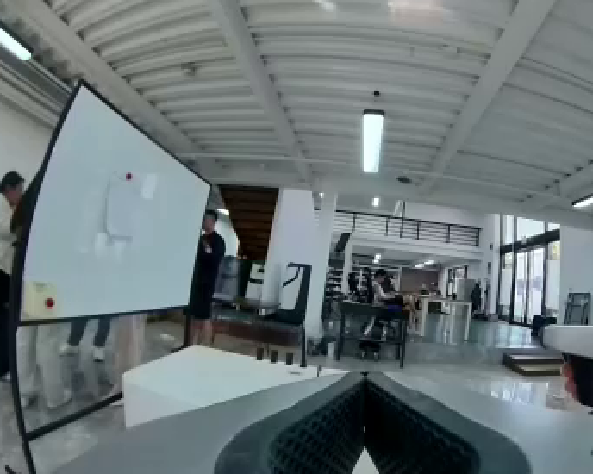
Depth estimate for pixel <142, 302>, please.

139 centimetres

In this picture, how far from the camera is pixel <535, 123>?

178 centimetres

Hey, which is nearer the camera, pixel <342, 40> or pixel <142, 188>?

pixel <142, 188>

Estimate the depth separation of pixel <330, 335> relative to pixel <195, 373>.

259 centimetres

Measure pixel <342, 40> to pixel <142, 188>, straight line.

172 centimetres

